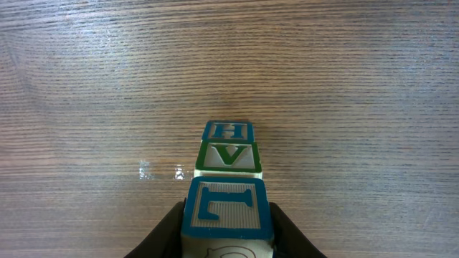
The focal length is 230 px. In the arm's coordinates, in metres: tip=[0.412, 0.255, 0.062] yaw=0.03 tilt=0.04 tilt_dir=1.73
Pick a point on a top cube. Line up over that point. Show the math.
Top cube: at (226, 208)
Going straight down, the gripper lands at: (228, 139)
Gap right in the image ≈ 0.000 m
Gap up in the image ≈ 0.011 m (measured in the arm's xy plane; from this camera angle, the point appears below the landing spot)
Image right, in the arm's axes = (cos(yaw), sin(yaw)) = (cos(0.03), sin(0.03)) = (1.000, 0.030)
Image up, in the arm's axes = (-sin(yaw), cos(yaw)) = (-0.030, 1.000)
Move = gap right × image right + gap up × image up = 0.000 × (1.000, 0.030) + 0.011 × (-0.030, 1.000) = (0.000, 0.011) m
New position = tip + move = (0.412, 0.255) + (0.000, 0.011) = (0.412, 0.266) m
Distance to move = √(0.000² + 0.011²) = 0.011 m
Lined up before the move (within 0.02 m)? 0.011 < 0.02, so yes
